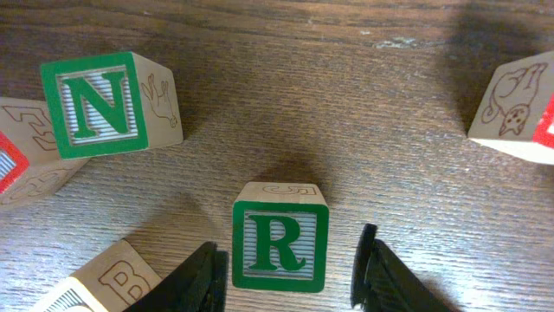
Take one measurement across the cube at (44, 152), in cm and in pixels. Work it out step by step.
Actual size ≈ 3.8 cm
Edges: (44, 102), (44, 197)
Apparent size = 197 − 102 = 95 px
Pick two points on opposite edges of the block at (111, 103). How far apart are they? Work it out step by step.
Actual size ≈ 3.0 cm
Edges: (105, 54), (118, 152)
Apparent size = √((118 − 105)² + (152 − 54)²) = 99 px
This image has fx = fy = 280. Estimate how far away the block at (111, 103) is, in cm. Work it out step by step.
Depth = focal length × actual size ÷ apparent size = 280 × 3.0 ÷ 99 = 8.5 cm
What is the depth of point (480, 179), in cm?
11.4
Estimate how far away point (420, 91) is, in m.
0.112
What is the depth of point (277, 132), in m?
0.116
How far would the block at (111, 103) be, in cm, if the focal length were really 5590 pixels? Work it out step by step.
Depth = focal length × actual size ÷ apparent size = 5590 × 3.0 ÷ 99 = 169.4 cm
